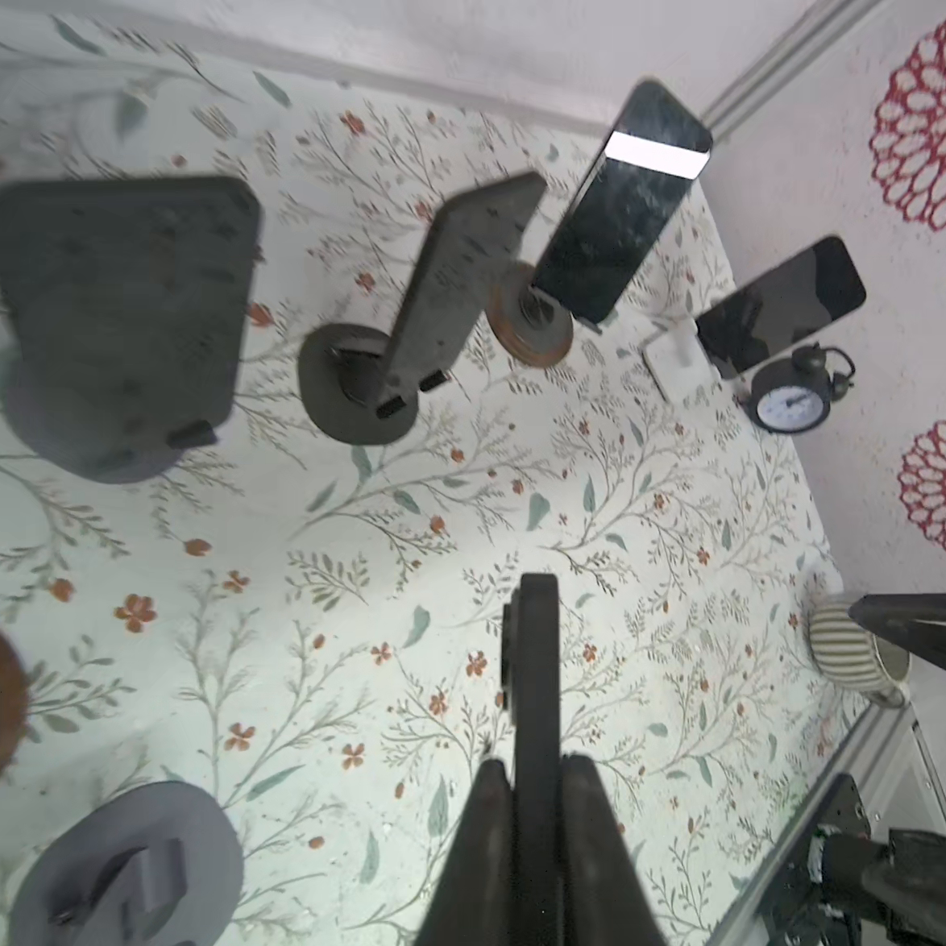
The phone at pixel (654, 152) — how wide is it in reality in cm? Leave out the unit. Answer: 6.9
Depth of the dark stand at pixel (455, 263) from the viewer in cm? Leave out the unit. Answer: 24.4
